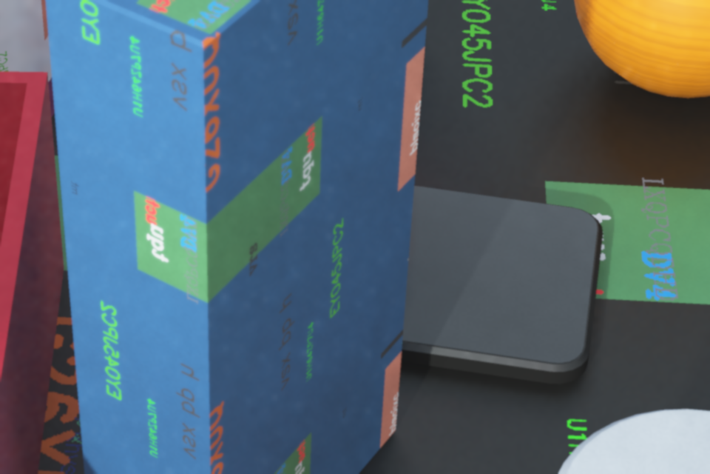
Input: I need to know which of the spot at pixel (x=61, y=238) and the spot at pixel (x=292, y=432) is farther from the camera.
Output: The spot at pixel (x=61, y=238).
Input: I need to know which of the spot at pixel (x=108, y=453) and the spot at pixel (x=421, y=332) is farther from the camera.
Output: The spot at pixel (x=421, y=332).
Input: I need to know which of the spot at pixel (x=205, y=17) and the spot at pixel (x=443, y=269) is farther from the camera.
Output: The spot at pixel (x=443, y=269).
